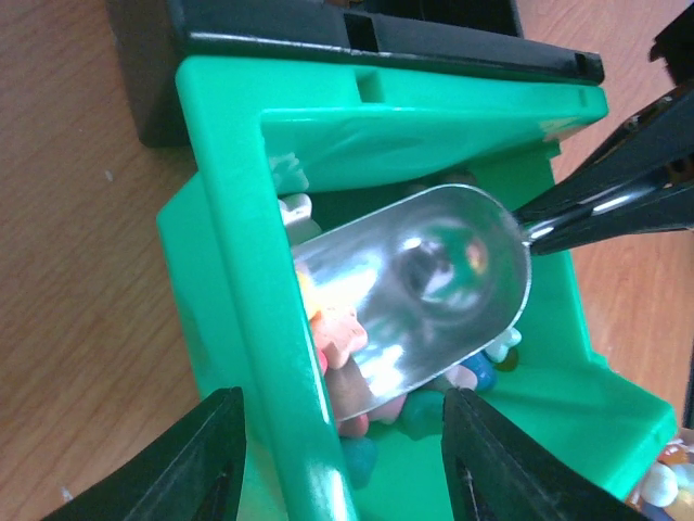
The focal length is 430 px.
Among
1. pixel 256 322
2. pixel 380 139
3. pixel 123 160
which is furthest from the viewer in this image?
pixel 123 160

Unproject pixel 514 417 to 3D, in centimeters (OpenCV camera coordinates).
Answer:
(6.6, 5.9, 16.1)

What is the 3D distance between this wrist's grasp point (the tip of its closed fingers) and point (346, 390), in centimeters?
4.3

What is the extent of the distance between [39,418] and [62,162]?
0.226 feet

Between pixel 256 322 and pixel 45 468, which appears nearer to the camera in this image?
pixel 256 322

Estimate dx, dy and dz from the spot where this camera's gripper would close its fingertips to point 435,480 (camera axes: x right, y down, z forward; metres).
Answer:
(0.028, 0.034, 0.038)

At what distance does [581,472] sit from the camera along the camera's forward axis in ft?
0.408

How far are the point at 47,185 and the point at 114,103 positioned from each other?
0.103 ft

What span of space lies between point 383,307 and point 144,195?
0.086m

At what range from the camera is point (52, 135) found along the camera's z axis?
117 millimetres

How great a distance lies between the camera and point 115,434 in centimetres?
11.8

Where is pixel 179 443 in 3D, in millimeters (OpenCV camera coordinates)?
(-26, 29, 68)

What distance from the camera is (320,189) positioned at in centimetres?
14.5

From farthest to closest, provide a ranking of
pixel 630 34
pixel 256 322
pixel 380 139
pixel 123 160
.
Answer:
pixel 630 34 → pixel 123 160 → pixel 380 139 → pixel 256 322

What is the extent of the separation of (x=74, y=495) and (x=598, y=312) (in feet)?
0.983

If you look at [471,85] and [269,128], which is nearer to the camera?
[269,128]

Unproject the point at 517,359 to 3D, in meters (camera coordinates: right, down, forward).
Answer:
(0.083, 0.046, 0.200)

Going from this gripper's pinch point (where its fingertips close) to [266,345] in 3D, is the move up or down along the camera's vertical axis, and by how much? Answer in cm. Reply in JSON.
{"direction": "up", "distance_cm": 2.1}

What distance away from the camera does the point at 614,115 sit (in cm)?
33.2

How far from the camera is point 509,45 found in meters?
0.107

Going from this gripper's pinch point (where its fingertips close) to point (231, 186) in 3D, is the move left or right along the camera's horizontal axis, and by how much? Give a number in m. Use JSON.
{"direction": "left", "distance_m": 0.019}

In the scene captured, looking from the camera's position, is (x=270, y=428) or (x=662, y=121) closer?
(x=270, y=428)

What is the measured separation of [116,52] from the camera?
0.417 ft

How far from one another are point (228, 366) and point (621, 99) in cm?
38.9

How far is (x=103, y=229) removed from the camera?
12.1 centimetres

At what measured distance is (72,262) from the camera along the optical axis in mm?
116

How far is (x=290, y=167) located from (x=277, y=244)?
39 millimetres
